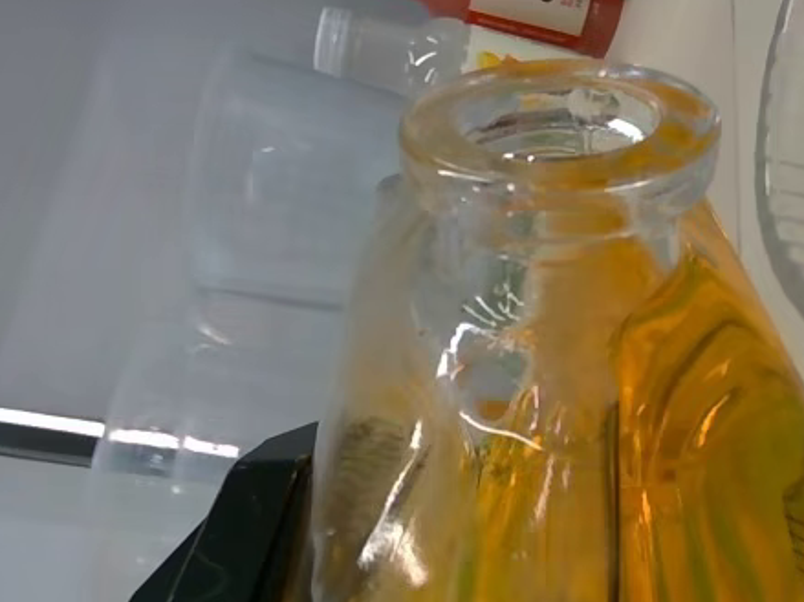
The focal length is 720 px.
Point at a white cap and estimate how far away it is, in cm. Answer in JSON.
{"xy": [330, 53], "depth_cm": 45.1}
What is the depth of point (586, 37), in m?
0.510
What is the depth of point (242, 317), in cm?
50.1
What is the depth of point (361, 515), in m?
0.065
